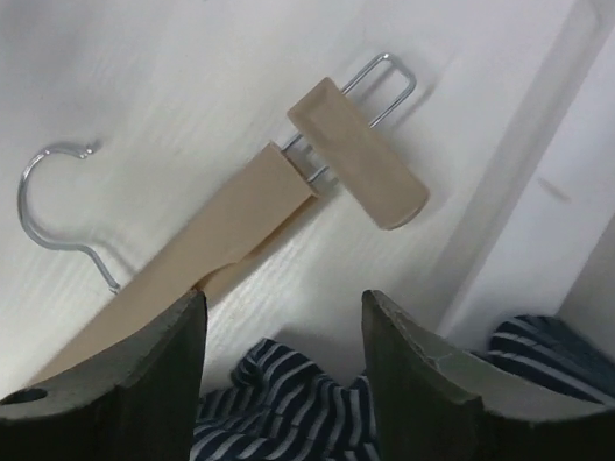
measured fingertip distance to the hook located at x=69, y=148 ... 14 cm
